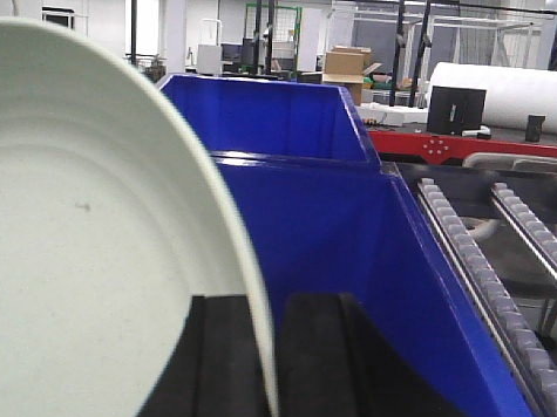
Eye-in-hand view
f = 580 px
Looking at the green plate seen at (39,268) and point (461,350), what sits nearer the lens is the green plate seen at (39,268).
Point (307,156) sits 1.156 m from the camera.
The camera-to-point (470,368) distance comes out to 0.380 m.
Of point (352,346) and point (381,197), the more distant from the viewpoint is point (381,197).
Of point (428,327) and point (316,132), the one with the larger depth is point (316,132).
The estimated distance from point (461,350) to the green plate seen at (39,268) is 0.301 m.
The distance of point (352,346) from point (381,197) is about 0.600 m.
